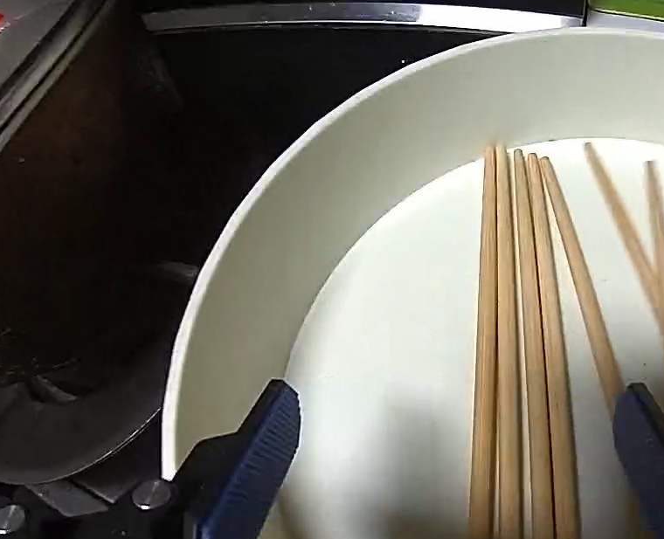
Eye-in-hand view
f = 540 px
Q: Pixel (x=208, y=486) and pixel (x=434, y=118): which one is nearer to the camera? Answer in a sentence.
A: Pretty sure it's pixel (x=208, y=486).
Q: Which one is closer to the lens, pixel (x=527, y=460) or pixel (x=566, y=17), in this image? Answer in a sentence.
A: Pixel (x=527, y=460) is the nearer one.
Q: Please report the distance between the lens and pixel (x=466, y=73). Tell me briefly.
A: Close to 8 inches.
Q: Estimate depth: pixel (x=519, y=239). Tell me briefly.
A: 8 inches from the camera.
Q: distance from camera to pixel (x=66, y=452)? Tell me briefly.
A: Approximately 8 inches.
